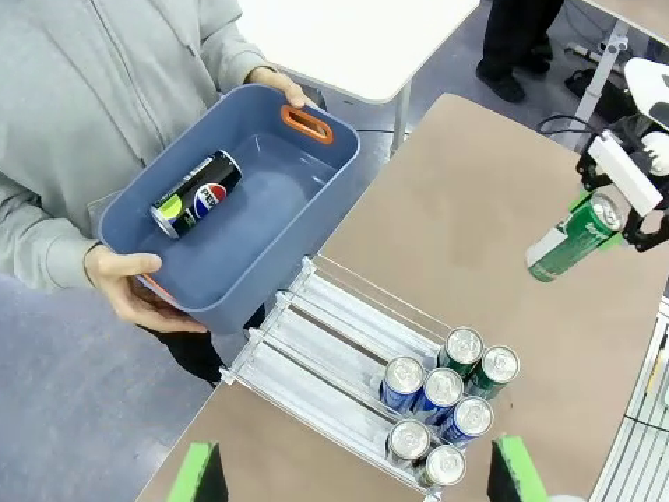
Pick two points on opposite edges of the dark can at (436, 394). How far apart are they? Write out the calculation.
Physical size ≈ 4.6 cm
Endpoints: (422, 389), (455, 403)
Size in the image = √((455 − 422)² + (403 − 389)²) = 36 px
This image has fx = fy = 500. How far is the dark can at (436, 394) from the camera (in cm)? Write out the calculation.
Depth = focal length × physical size ÷ size in the image = 500 × 4.6 ÷ 36 = 63.9 cm
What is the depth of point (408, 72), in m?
1.085
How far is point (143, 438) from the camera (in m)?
1.579
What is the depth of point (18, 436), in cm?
154.0
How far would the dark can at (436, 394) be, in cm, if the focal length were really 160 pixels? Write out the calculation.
Depth = focal length × physical size ÷ size in the image = 160 × 4.6 ÷ 36 = 20.4 cm
